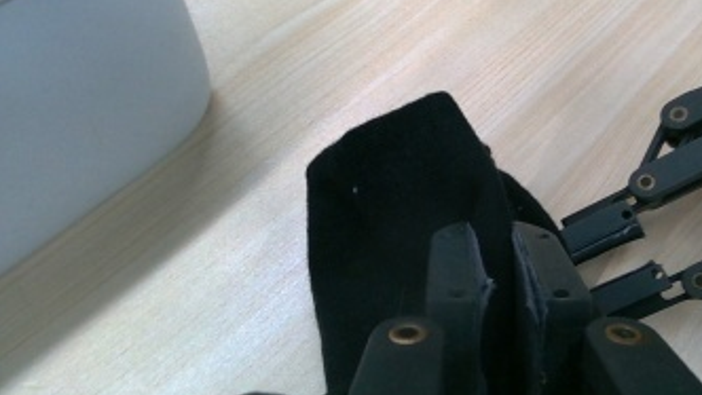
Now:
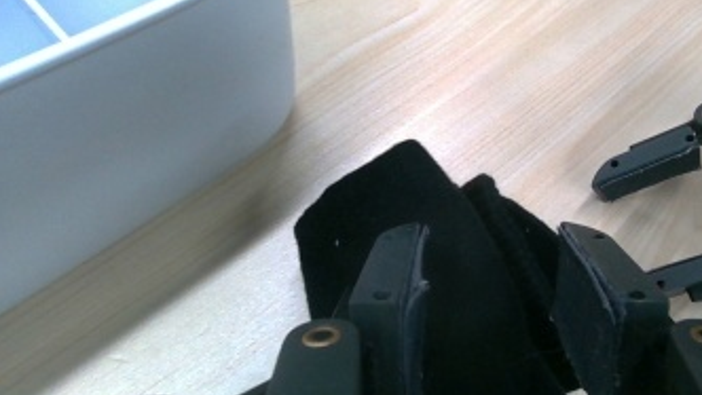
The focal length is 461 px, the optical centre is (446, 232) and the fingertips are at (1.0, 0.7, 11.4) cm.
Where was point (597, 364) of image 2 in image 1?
[529, 362]
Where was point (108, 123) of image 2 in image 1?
out of view
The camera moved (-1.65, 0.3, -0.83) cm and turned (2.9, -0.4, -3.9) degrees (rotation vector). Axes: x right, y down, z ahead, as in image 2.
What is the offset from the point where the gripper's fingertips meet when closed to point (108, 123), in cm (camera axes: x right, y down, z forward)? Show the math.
Match in image 1: out of view, so can't triangulate
Estimated depth ~ 10.3 cm
Right of the camera = (x - centre x) * depth / focal length = (108 - 446) * 10.3 / 461 = -7.6 cm
Down from the camera = (y - centre y) * depth / focal length = (123 - 232) * 10.3 / 461 = -2.4 cm
Offset = (right, down, depth) - fingertips = (-7.6, -2.4, 10.3) - (1.0, 0.7, 11.4) = (-8.6, -3.1, -1.1) cm
Would closing now pinch that exact spot? no
